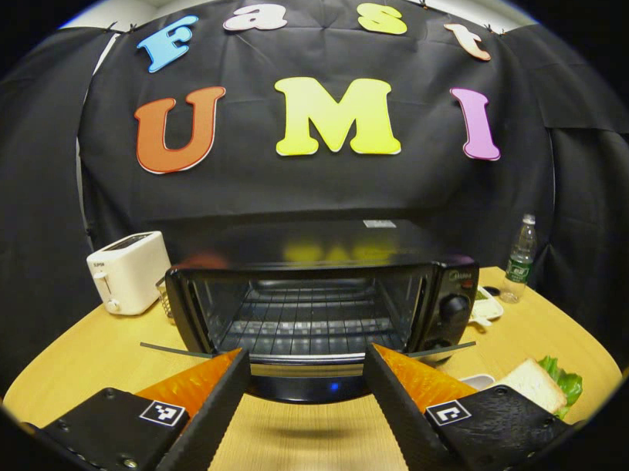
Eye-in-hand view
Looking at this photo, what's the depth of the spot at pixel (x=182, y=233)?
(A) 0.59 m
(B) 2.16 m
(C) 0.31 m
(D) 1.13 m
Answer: A
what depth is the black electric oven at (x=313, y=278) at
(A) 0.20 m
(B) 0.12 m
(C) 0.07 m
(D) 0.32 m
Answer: A
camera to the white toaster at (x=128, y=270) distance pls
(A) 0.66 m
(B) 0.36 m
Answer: B
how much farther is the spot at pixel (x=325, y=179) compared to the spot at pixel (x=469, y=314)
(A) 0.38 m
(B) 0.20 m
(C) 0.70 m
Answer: A
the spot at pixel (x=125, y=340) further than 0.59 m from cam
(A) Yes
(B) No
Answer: B
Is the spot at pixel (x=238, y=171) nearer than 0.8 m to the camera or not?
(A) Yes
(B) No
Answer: A
